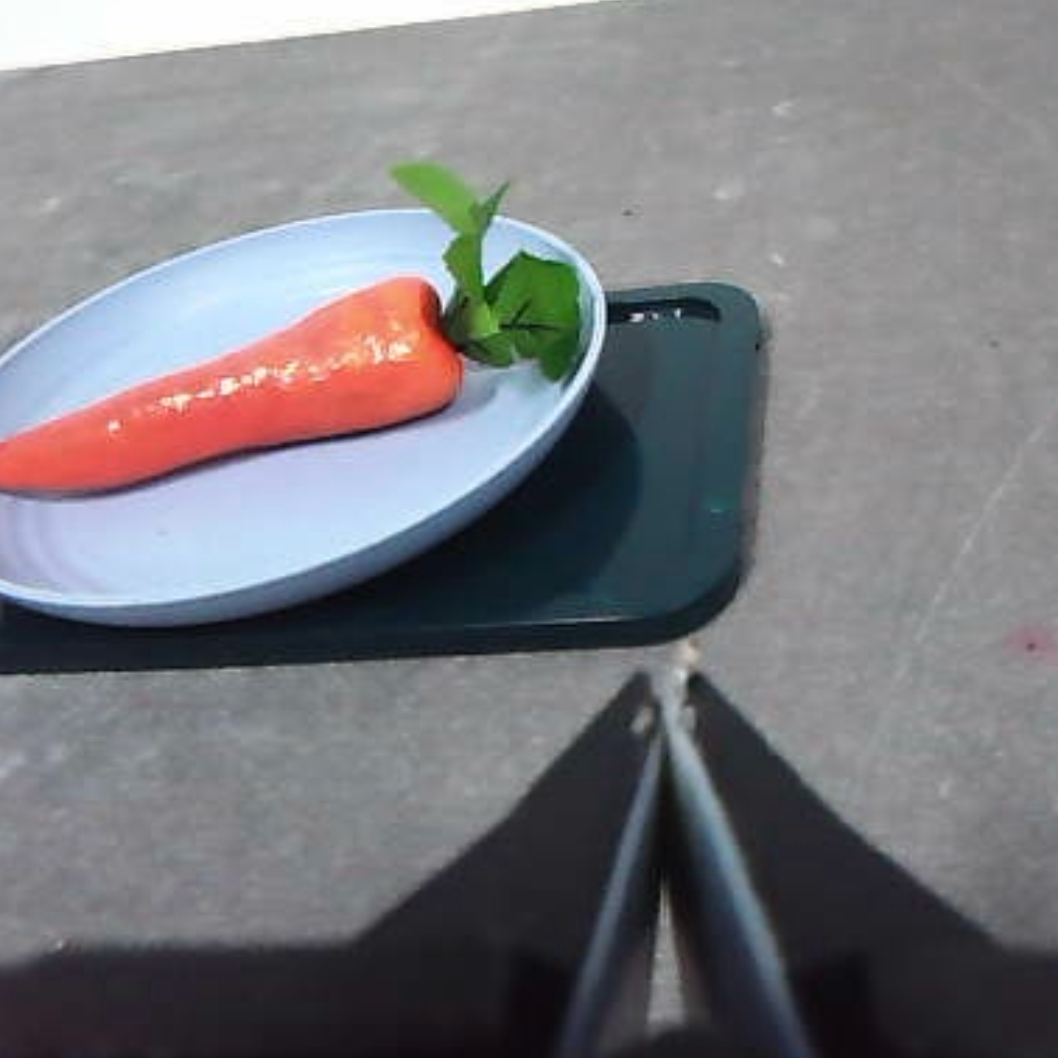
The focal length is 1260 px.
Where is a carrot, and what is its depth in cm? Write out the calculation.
Location: (368, 365)
Edges: (12, 490), (443, 333)
Span in pixels = √((443 − 12)² + (490 − 333)²) = 459 px
Physical span ≈ 13.0 cm
Distance from the camera = focal length × physical span ÷ span in pixels = 1260 × 13.0 ÷ 459 = 35.7 cm
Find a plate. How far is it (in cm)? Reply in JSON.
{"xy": [236, 535], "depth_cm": 34.5}
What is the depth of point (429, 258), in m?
0.427
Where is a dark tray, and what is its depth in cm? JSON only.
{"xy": [617, 547], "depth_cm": 32.1}
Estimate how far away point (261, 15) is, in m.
0.755
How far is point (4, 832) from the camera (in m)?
0.283
